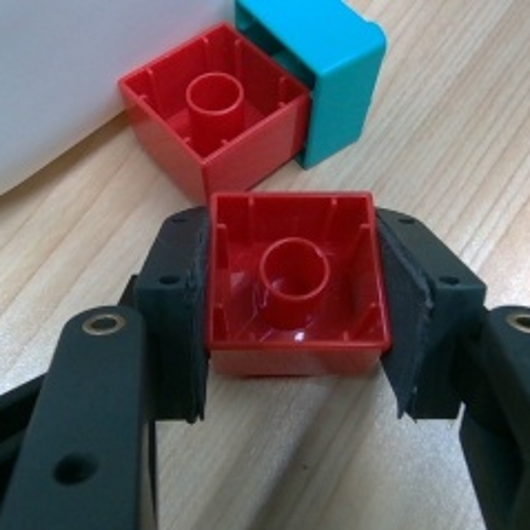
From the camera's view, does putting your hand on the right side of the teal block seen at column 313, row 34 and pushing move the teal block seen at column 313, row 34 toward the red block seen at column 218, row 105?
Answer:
yes
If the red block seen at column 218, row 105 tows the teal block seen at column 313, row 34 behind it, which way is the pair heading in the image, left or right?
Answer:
left
